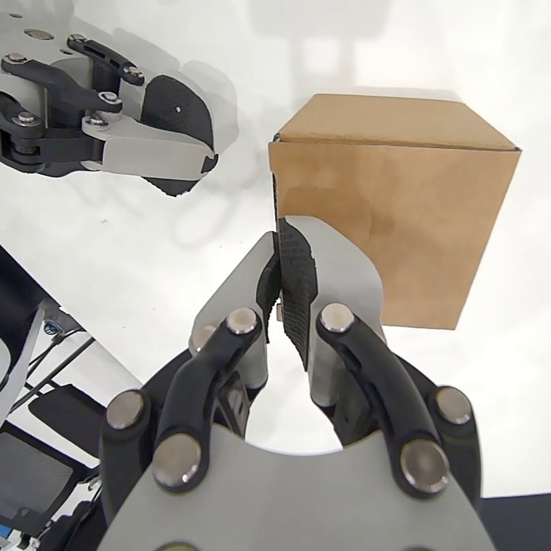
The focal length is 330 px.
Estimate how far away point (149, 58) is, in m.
0.185
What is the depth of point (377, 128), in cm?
11.8
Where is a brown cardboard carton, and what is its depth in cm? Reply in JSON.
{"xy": [413, 180], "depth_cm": 11.0}
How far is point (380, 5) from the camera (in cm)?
15.4
